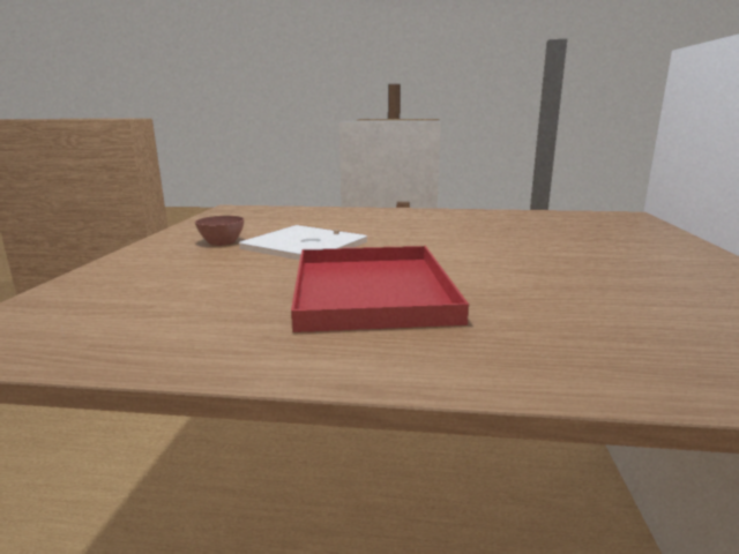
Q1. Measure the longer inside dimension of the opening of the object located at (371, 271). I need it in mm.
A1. 298

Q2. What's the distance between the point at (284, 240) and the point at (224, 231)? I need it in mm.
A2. 130

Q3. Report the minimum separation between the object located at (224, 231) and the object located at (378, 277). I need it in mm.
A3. 216

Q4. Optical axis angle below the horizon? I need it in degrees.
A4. 19

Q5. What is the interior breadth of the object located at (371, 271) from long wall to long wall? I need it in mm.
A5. 232

